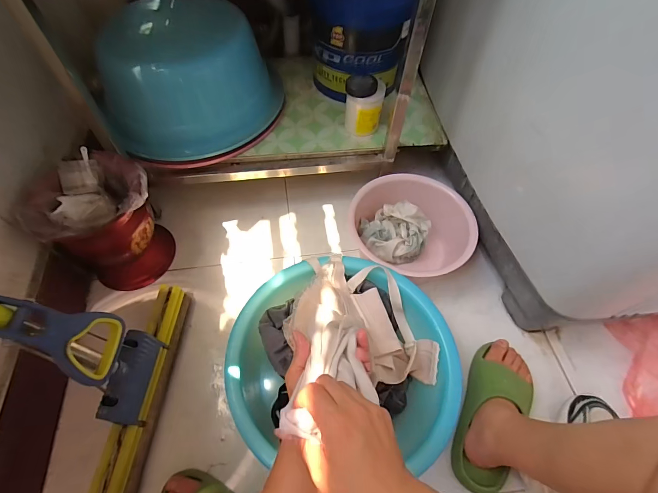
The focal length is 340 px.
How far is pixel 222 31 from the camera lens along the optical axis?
2.395 feet

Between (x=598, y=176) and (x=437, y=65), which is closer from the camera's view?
(x=598, y=176)

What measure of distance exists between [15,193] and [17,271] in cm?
15.4

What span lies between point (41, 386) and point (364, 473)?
2.074ft

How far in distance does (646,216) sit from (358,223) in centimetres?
47.8

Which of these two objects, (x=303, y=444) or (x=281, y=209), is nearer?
(x=303, y=444)

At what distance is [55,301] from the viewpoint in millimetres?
657

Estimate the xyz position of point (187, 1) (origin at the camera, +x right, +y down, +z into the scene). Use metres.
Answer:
(-0.322, -0.551, 0.752)

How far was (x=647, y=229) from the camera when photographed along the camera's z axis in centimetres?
49.9

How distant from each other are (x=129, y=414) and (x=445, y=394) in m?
0.523

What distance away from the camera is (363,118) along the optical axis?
78.4cm

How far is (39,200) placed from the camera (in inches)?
23.69

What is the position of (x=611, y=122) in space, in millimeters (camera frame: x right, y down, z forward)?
(367, -161, 478)

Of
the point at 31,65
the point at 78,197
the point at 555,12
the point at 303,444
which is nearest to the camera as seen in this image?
the point at 303,444

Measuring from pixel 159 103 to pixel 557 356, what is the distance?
0.977 m

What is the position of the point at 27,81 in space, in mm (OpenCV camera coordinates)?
(-627, -341, 665)

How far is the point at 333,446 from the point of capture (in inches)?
11.21

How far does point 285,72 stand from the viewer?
97.6 centimetres

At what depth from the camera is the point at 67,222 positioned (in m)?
0.597

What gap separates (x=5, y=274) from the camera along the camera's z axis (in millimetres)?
565

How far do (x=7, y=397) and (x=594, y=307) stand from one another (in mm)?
971

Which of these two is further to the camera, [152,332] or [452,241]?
[452,241]

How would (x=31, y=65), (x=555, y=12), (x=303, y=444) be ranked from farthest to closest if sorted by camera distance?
(x=31, y=65)
(x=555, y=12)
(x=303, y=444)
